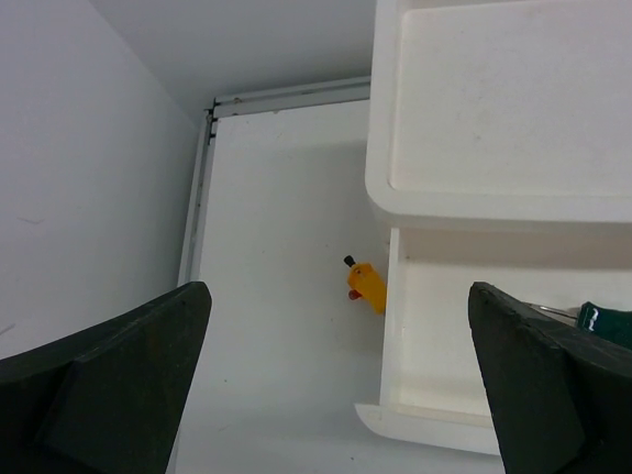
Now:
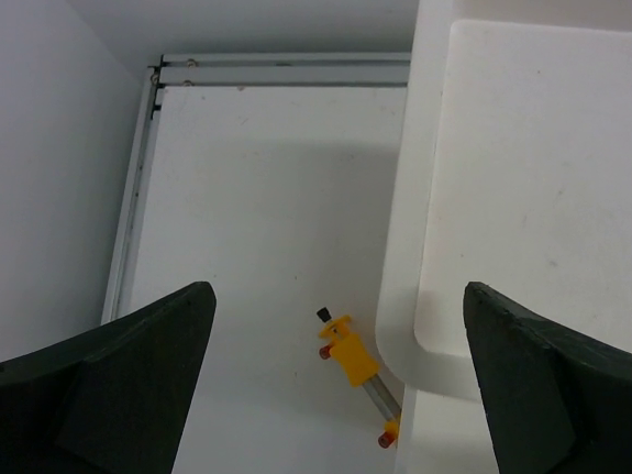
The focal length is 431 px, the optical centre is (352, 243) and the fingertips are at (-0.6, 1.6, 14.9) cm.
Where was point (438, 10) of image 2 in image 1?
[389, 9]
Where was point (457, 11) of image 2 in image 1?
[406, 5]
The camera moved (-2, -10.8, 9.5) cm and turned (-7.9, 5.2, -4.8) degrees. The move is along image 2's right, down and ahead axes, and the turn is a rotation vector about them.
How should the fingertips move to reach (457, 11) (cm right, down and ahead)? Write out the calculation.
Same point in image 1: (406, 5)
Lens distortion: small
With the camera's turn undone = (406, 5) rotated by (7.9, -5.2, 4.8) degrees = (394, -72)
Disparity in y = -72 - 11 = -83 px
Pixels from centre = -72 - 243 = -315 px
Depth = (focal length × move down - pixels from centre × move ahead) / disparity = (431 × (-10.8) - (-315) × 9.5) / (-83) = (-4654.8 - (-2992.5)) / (-83) = -1662.3 / (-83) = 20.0 cm
Right of the camera = (x - centre x) × depth / focal length = (457 - 352) × 20.0 / 431 = 4.9 cm
Down from the camera = (y - centre y) × depth / focal length = (11 - 243) × 20.0 / 431 = -10.8 cm
From the fingertips = (right, down, depth) - fingertips = (4.9, -10.8, 20.0) - (-0.6, 1.6, 14.9) = (5.5, -12.4, 5.1) cm
Is that point where the fingertips would close? no
